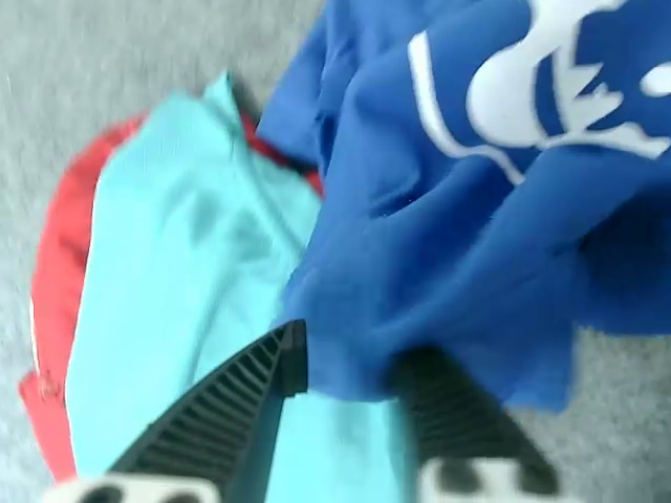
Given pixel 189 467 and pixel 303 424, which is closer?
pixel 189 467

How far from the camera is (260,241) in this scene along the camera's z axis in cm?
18.6

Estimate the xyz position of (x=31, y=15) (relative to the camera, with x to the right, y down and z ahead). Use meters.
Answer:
(-0.197, -0.155, 0.306)

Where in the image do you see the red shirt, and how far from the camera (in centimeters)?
(57,272), 23.8 centimeters

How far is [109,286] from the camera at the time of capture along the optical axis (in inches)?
8.43

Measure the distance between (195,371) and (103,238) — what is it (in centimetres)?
8.0

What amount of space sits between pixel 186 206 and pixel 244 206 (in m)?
0.025

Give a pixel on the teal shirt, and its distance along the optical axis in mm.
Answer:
[189, 313], 186 mm

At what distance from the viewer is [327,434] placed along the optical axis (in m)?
0.175

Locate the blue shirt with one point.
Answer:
(503, 210)

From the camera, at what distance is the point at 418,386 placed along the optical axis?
0.104m

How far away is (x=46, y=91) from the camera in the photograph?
30.0 cm

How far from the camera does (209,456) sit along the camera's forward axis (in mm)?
82

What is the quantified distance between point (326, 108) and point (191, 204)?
2.72 inches

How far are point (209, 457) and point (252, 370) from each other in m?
0.026

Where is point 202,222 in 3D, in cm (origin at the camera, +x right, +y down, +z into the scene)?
(-5.3, -1.2, 19.2)

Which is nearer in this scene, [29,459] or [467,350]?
[467,350]

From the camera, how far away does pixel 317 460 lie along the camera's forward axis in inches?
6.92

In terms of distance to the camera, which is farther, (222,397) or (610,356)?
(610,356)

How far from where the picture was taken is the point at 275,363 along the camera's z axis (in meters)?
0.109
